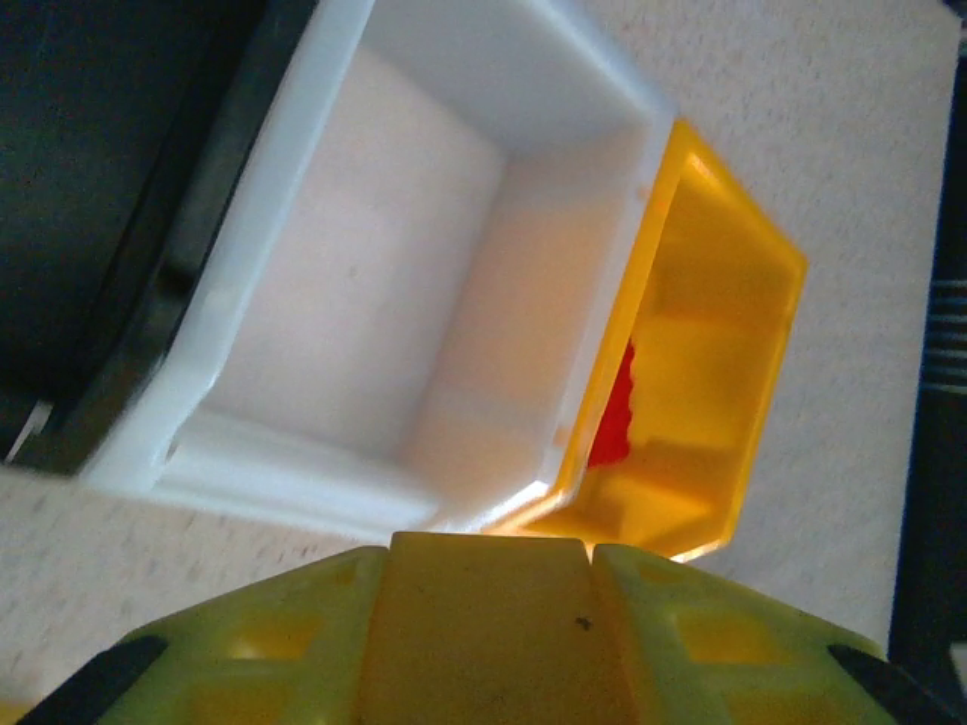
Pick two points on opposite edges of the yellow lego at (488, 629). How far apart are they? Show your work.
Real size ~ 2.9 cm
Edge pixels: (369, 629), (603, 629)
Apparent size = 603 - 369 = 234 px
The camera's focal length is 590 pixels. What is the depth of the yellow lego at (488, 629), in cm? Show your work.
Depth = focal length * real size / apparent size = 590 * 2.9 / 234 = 7.3 cm
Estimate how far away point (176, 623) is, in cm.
6.6
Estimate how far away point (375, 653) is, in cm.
6.7
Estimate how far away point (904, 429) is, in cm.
59.8
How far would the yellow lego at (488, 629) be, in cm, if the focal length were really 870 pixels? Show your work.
Depth = focal length * real size / apparent size = 870 * 2.9 / 234 = 10.8 cm
